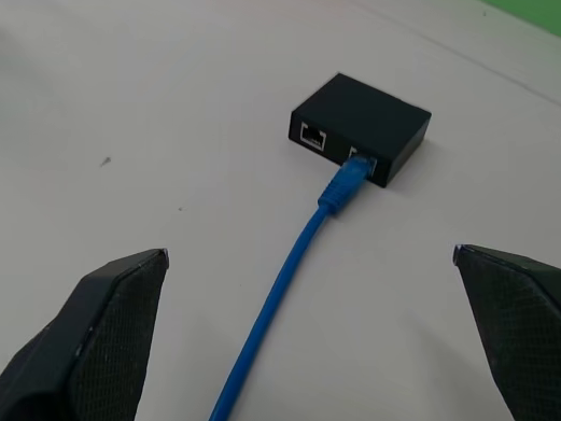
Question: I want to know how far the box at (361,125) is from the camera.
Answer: 0.205 m

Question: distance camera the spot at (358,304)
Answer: 0.160 m

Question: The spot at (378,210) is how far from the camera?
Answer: 0.197 m

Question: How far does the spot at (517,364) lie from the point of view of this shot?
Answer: 0.078 m

